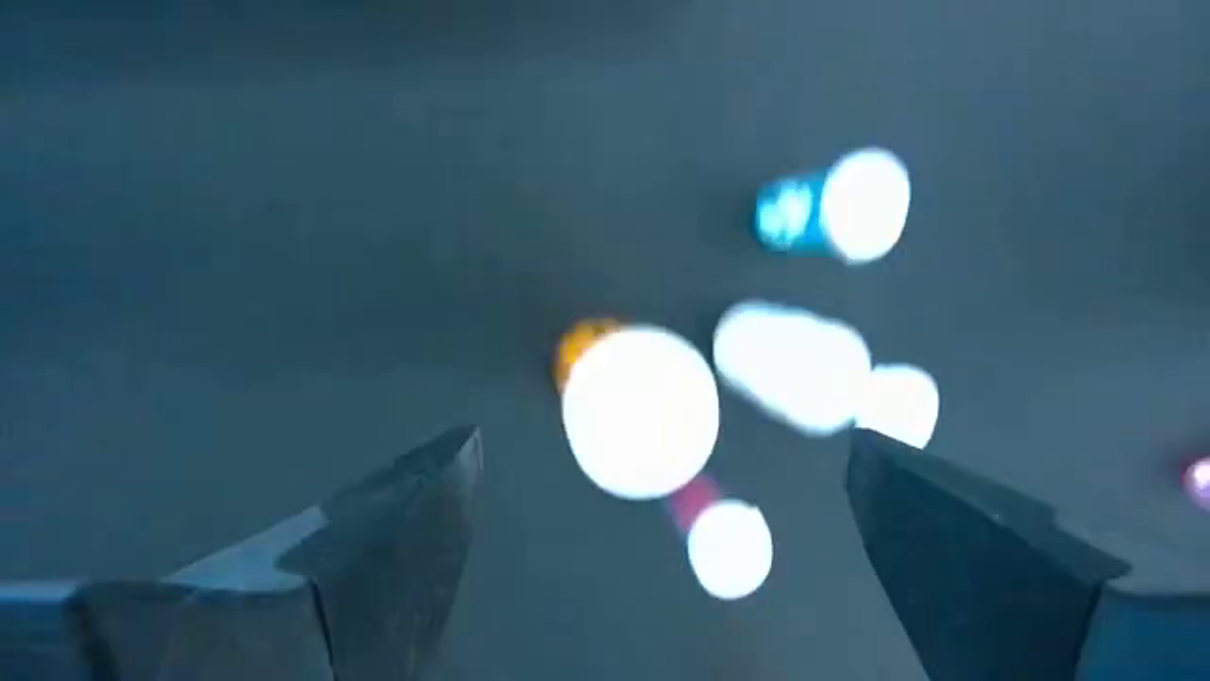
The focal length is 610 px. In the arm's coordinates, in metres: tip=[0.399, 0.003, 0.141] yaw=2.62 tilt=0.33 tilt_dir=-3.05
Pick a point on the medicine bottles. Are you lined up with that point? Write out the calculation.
Medicine bottles: pixel (643, 411)
Going straight down, the gripper lands at: (578, 373)
Offset right in the image ≈ 0.020 m
Offset up in the image ≈ -0.013 m
Image right, in the arm's axes = (cos(yaw), sin(yaw)) = (cos(2.62), sin(2.62)) = (-0.867, 0.498)
Image up, in the arm's axes = (-sin(yaw), cos(yaw)) = (-0.498, -0.867)
Move = offset right × image right + offset up × image up = 0.020 × (-0.867, 0.498) + (-0.013) × (-0.498, -0.867) = (-0.011, 0.021) m
Target = tip + move = (0.399, 0.003) + (-0.011, 0.021) = (0.388, 0.024) m
Distance to move = √((-0.011)² + 0.021²) = 0.024 m
Lined up (within 0.02 m)? 0.024 ≥ 0.02, so no
